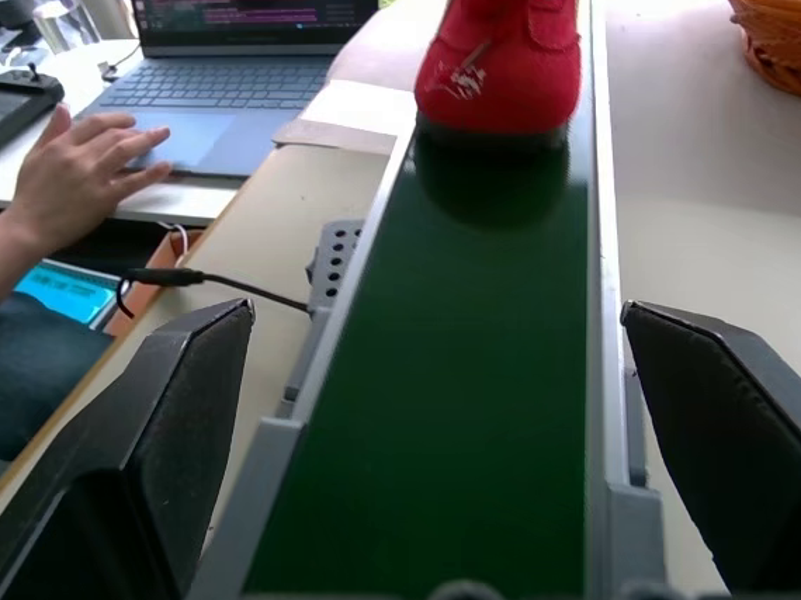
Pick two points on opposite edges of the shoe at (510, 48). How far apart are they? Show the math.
Physical size ≈ 5.7 cm
Edges: (431, 42), (579, 54)
Apparent size = sqrt((579 - 431)^2 + (54 - 42)^2) = 148 px
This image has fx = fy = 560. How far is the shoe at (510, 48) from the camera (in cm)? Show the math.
Distance = focal length * physical size / apparent size = 560 * 5.7 / 148 = 21.6 cm
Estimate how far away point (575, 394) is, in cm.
14.5
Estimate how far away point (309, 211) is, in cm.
34.5
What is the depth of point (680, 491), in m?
0.084
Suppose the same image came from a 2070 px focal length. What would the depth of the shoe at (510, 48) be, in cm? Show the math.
Distance = focal length * physical size / apparent size = 2070 * 5.7 / 148 = 79.7 cm
